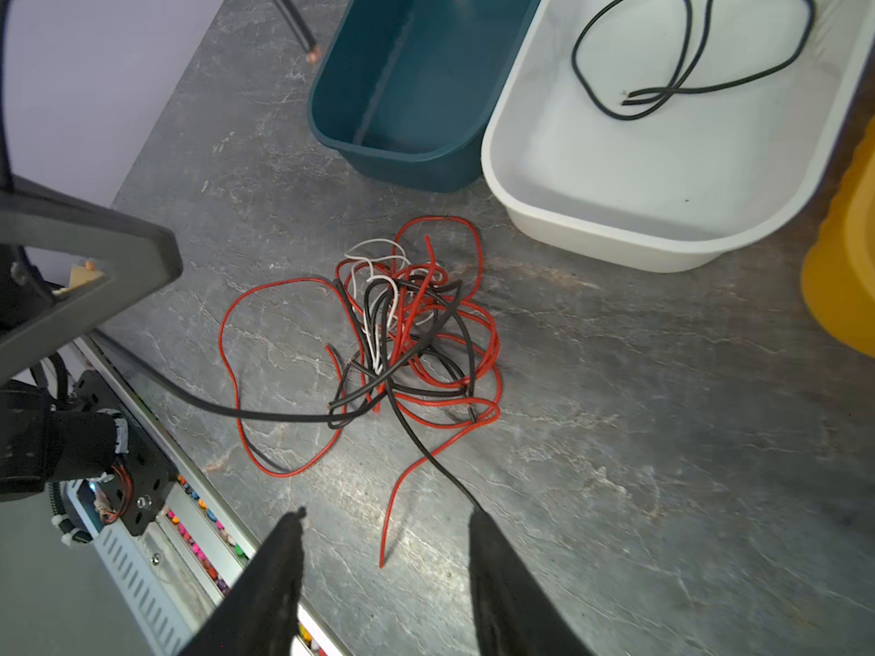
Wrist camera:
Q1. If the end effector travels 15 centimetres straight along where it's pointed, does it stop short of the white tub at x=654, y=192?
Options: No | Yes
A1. Yes

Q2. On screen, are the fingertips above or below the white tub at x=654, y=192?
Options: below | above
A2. below

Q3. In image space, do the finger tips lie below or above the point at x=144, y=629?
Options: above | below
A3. above

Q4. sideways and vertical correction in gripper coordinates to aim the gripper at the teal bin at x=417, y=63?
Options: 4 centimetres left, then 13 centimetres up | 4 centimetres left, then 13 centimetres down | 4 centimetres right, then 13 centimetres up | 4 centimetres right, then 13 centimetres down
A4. 4 centimetres right, then 13 centimetres up

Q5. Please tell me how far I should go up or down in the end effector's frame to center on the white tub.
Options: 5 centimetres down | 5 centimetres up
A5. 5 centimetres up

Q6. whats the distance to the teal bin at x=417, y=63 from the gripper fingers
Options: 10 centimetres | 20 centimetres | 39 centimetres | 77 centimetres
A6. 39 centimetres

